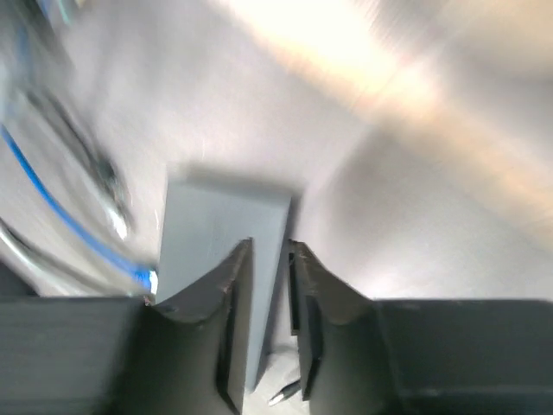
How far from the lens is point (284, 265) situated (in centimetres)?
27.5

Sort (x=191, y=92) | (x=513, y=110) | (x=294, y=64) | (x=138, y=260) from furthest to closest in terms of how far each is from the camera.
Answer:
(x=138, y=260) > (x=191, y=92) > (x=294, y=64) > (x=513, y=110)

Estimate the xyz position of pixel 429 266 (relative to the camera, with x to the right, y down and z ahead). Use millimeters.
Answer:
(112, 44, 248)

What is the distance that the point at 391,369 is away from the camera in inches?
1.19

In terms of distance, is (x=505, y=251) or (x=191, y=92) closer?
(x=505, y=251)

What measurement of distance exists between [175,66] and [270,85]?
88 mm

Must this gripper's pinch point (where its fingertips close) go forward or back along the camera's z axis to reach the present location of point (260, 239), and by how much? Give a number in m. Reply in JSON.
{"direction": "forward", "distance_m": 0.121}

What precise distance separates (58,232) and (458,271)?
37.7 cm

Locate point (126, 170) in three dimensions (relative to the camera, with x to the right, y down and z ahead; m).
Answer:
(-0.142, -0.034, 0.317)

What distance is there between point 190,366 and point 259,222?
22.5cm

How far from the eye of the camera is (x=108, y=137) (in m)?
0.32

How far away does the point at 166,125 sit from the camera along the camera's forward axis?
299 mm

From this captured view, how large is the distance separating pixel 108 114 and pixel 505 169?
0.33 metres

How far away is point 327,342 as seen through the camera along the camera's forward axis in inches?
1.88

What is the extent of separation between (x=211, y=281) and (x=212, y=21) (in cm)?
25.3

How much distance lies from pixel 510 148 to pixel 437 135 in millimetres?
46

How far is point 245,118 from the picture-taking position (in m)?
0.28

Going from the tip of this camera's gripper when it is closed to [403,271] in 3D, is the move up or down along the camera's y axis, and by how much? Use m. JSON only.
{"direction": "down", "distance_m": 0.031}

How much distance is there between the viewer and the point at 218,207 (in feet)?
0.91

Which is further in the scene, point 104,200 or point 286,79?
point 104,200

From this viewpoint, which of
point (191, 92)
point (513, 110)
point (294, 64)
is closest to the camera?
point (513, 110)

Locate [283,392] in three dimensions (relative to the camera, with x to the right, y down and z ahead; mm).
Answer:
(5, 158, 286)

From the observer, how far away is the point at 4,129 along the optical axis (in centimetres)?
35.4

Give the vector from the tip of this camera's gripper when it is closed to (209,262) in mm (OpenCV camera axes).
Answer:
(-53, 27, 125)

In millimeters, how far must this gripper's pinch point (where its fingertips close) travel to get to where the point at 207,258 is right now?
138

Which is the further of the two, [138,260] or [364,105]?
[138,260]

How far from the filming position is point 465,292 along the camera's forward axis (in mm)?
244
